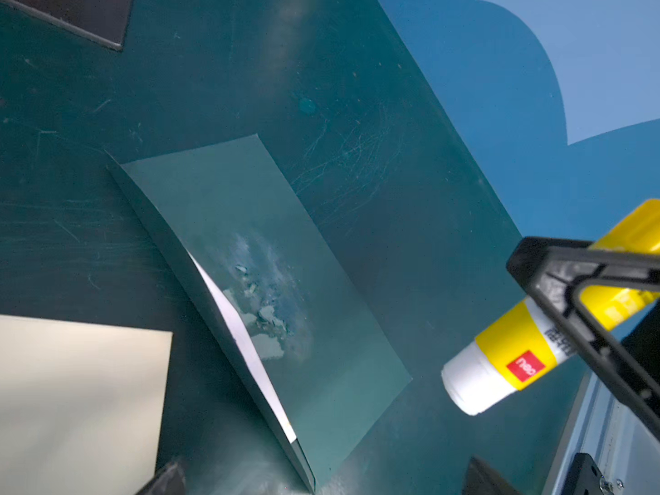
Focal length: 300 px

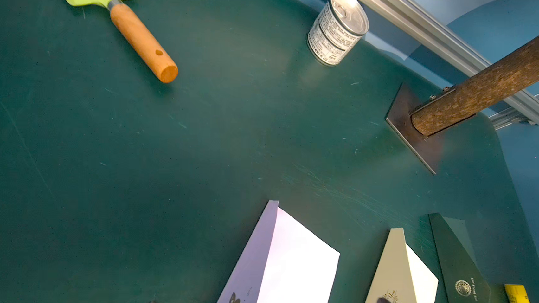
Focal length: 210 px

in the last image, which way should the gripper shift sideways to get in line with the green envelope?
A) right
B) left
A

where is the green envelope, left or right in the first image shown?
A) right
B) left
B

